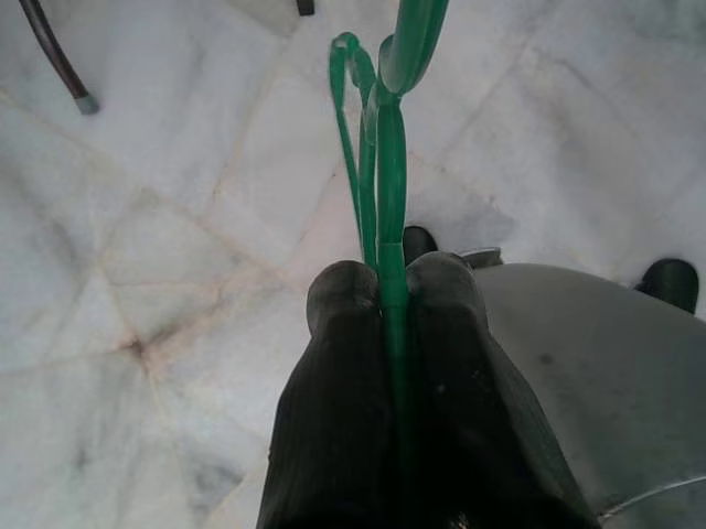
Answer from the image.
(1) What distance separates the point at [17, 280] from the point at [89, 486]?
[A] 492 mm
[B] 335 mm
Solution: B
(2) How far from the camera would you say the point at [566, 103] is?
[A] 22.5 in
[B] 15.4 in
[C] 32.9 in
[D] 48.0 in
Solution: A
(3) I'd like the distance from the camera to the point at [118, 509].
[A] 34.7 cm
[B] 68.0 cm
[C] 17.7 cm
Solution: B
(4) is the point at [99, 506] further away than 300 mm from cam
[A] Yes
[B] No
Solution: A
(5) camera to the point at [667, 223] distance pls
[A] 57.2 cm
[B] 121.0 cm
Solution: A
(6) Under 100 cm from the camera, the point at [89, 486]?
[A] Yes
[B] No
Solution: A
